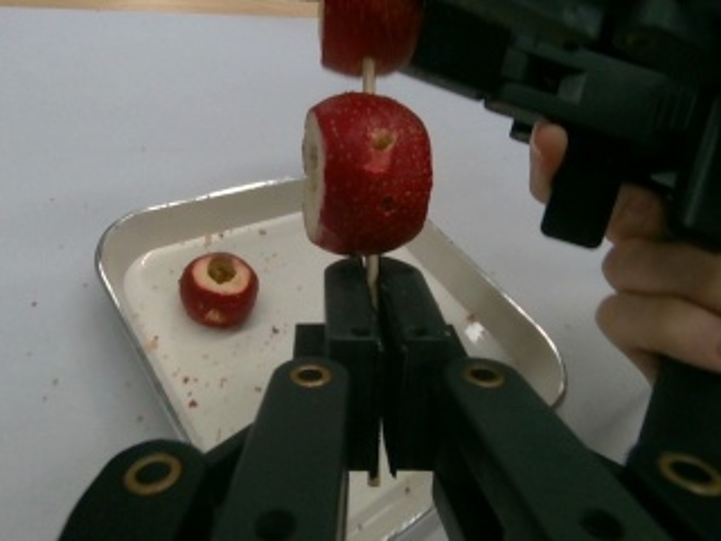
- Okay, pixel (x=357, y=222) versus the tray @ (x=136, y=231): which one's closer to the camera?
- pixel (x=357, y=222)
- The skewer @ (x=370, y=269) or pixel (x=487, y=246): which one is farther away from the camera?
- pixel (x=487, y=246)
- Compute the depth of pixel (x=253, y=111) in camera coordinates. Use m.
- about 0.306 metres
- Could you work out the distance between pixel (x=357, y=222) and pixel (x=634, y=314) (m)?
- about 0.090 metres
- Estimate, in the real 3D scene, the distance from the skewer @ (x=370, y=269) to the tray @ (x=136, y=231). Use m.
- about 0.132 metres
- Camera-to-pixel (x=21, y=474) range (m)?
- about 0.131 metres
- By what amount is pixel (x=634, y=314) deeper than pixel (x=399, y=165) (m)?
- about 0.052 metres
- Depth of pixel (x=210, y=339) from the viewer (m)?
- about 0.179 metres
